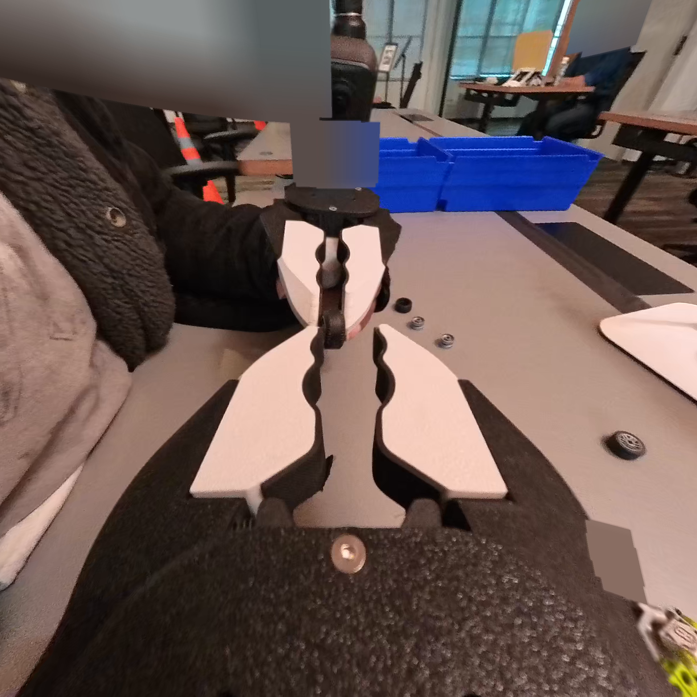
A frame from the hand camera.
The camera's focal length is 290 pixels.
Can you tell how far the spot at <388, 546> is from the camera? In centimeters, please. 5.0cm
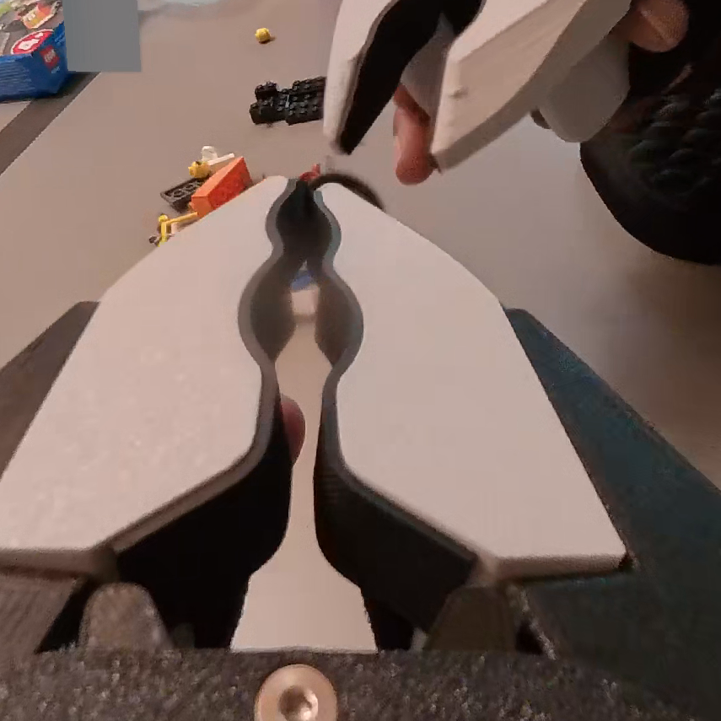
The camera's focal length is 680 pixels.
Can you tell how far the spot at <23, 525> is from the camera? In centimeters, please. 6.7cm
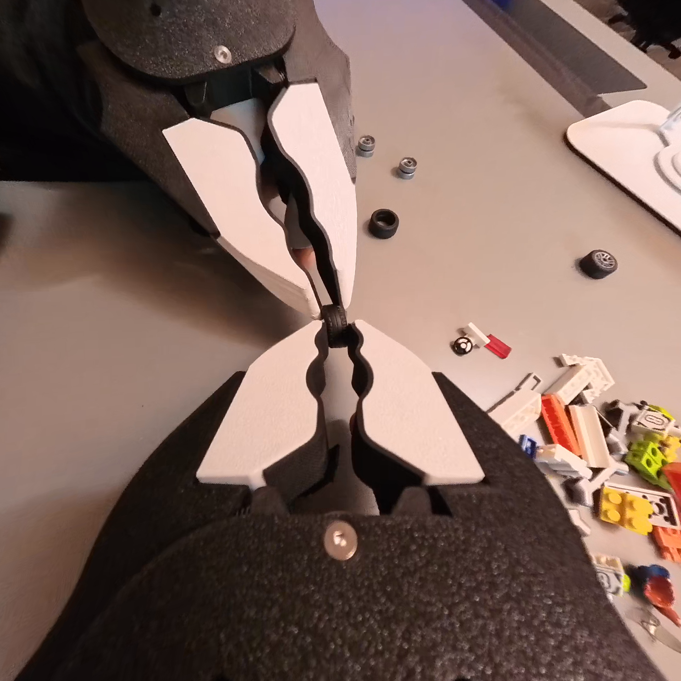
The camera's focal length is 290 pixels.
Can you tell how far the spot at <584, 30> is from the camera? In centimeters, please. 40.0cm
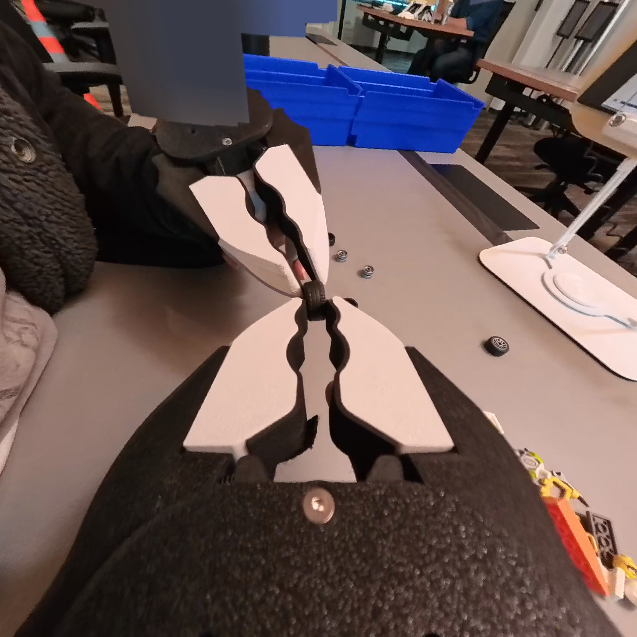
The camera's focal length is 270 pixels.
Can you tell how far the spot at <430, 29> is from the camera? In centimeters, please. 238.3cm
